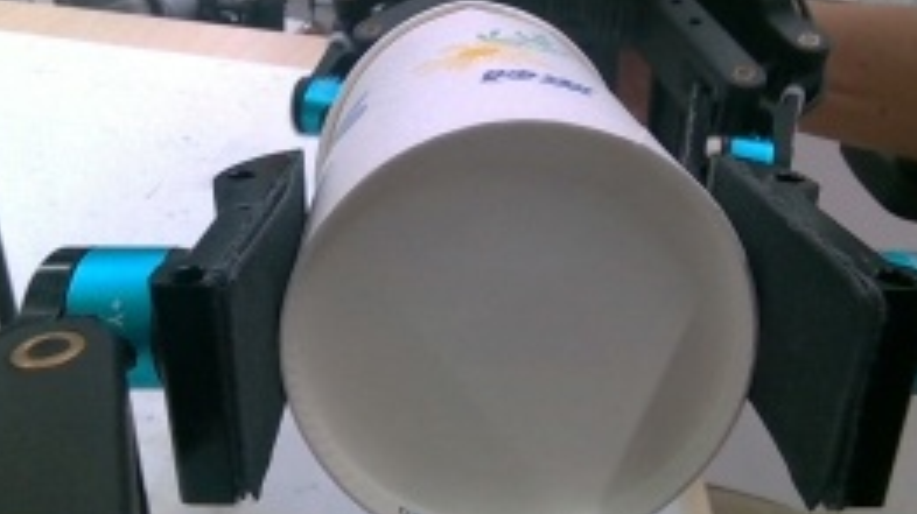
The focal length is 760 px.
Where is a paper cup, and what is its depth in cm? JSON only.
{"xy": [523, 316], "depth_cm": 8.8}
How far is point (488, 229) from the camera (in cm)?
8.5
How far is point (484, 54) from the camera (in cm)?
11.1
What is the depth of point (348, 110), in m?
0.133
